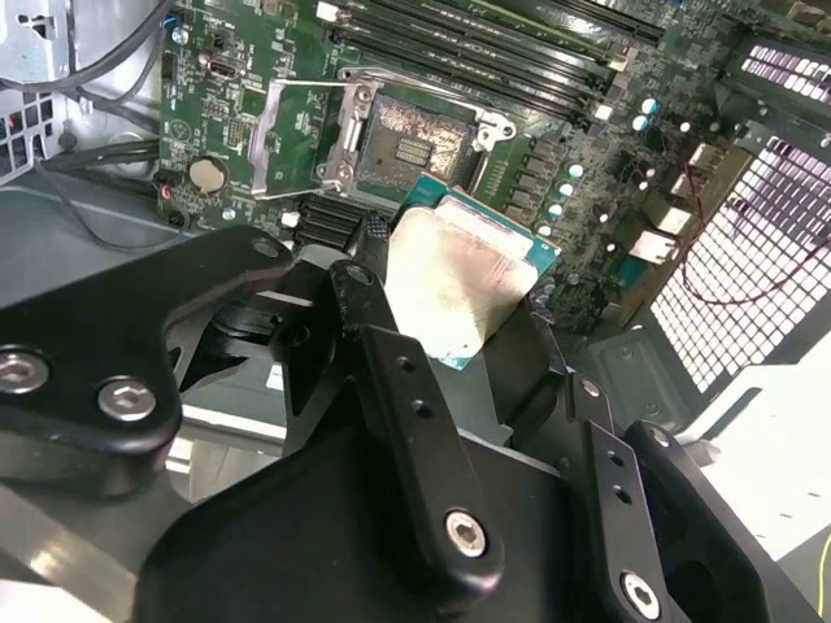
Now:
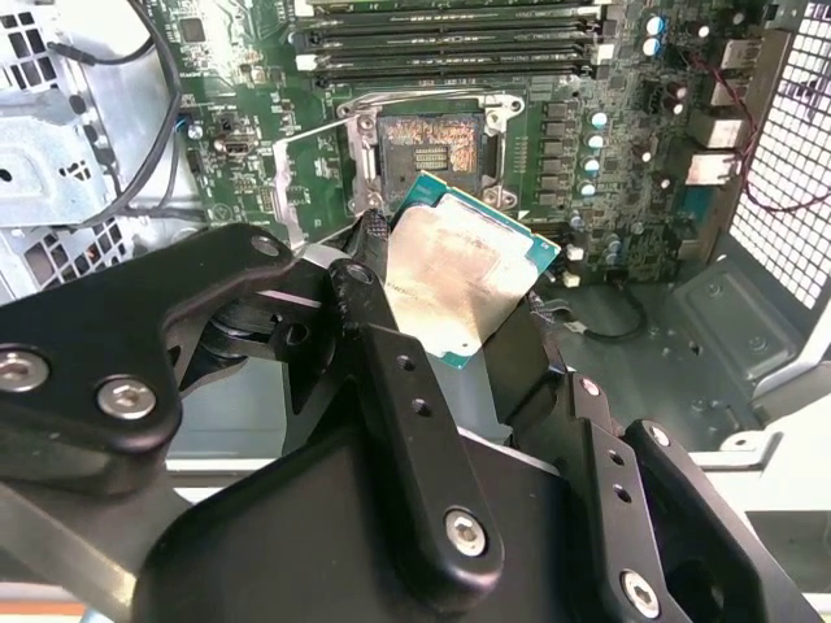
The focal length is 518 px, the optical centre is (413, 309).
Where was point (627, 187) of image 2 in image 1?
[577, 239]
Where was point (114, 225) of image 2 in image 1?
[49, 100]
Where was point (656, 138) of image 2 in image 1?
[616, 204]
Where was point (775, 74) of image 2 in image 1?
[729, 185]
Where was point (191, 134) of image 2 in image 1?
[175, 36]
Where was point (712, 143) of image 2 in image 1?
[661, 225]
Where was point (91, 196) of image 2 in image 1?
[48, 60]
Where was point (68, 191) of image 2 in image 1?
[21, 43]
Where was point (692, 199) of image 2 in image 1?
[627, 268]
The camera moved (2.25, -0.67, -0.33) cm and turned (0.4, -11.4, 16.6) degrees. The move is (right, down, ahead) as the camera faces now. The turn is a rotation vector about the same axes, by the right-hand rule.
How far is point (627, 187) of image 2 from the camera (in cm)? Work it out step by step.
Match in image 1: (577, 239)
Lens distortion: small
Corrected for the turn = (577, 239) rotated by (-0.4, 11.4, -16.6) degrees = (668, 174)
Shift in x = 668 − 627 = 41 px
Pixels from centre = 668 − 413 = 255 px
Depth = (focal length × move right − pixels from centre × move ahead) ÷ shift = (518 × 2.25 − 255 × (-0.33)) ÷ 41 = (1165.5 − (-84.15)) ÷ 41 = 1249.65 ÷ 41 = 30.5 cm
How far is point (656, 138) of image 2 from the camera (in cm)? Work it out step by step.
Match in image 1: (616, 204)
Lens distortion: small
Corrected for the turn = (616, 204) rotated by (-0.4, 11.4, -16.6) degrees = (701, 123)
Shift in x = 701 − 656 = 45 px
Pixels from centre = 701 − 413 = 288 px
Depth = (focal length × move right − pixels from centre × move ahead) ÷ shift = (518 × 2.25 − 288 × (-0.33)) ÷ 45 = (1165.5 − (-95.04)) ÷ 45 = 1260.54 ÷ 45 = 28.0 cm
